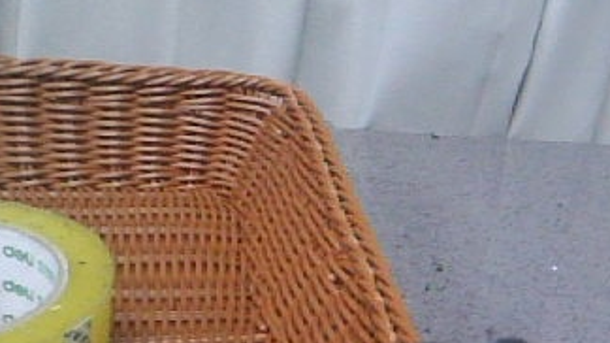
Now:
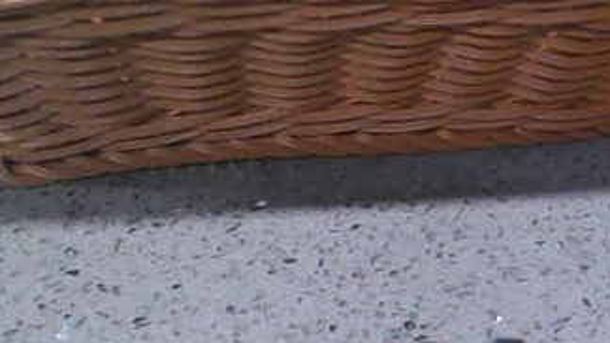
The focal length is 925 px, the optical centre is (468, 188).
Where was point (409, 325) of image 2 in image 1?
out of view
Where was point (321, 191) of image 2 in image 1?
out of view
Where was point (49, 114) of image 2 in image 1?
out of view
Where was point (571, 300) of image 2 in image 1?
out of view
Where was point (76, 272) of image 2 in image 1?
out of view
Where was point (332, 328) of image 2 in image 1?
out of view
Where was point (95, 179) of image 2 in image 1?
out of view
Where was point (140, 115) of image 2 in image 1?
out of view
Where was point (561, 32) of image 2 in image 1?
out of view
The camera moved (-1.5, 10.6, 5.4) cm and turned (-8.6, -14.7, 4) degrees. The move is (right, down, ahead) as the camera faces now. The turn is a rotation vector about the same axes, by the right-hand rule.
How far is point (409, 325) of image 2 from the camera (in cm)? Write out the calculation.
In image 1: out of view, so can't triangulate
Depth: about 18.9 cm
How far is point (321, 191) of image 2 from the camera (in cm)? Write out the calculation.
In image 1: out of view, so can't triangulate
Depth: about 22.6 cm
